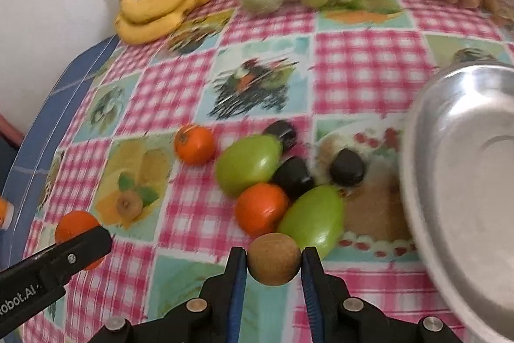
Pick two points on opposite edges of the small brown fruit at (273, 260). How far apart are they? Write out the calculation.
True size ~ 2.4 cm
Edges: (273, 233), (273, 286)
Apparent size = 286 - 233 = 53 px
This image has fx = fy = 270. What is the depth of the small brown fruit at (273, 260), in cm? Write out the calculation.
Depth = focal length * true size / apparent size = 270 * 2.4 / 53 = 12.2 cm
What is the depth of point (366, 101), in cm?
21.0
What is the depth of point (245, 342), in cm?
15.6
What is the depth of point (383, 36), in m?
0.237
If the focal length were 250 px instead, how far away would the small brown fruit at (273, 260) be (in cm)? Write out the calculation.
Depth = focal length * true size / apparent size = 250 * 2.4 / 53 = 11.3 cm
